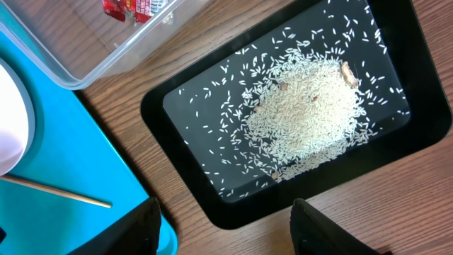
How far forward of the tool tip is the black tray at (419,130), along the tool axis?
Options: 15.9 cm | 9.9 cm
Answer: 15.9 cm
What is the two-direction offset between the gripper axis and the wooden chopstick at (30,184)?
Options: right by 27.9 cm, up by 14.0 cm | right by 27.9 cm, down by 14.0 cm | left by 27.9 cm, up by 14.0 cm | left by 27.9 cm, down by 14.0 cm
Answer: left by 27.9 cm, down by 14.0 cm
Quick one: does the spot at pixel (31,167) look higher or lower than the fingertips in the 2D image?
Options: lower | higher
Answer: higher
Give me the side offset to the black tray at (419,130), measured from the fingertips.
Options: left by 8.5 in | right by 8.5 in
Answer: right by 8.5 in
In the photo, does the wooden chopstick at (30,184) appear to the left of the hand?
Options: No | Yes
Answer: Yes
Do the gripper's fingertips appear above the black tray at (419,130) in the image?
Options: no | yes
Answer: no
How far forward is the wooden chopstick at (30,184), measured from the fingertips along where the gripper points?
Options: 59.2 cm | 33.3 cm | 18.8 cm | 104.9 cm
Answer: 18.8 cm
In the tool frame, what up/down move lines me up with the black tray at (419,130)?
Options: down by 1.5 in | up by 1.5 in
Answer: down by 1.5 in
